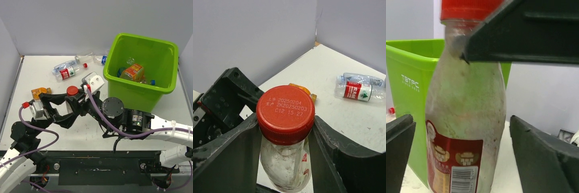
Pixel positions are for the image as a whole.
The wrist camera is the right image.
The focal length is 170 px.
how far till the fingertips are even with the lime-green bin at x=407, y=76
A) 19.1 cm
B) 39.7 cm

A

How far is the cloudy plastic bottle at x=466, y=104 from the end of the gripper fingers?
A) 5.5 cm
B) 2.8 cm

A

Looking at the image, how far left or right of the fingertips is the lime-green bin at x=407, y=76?
A) right 12.4 cm
B) left 12.4 cm

B

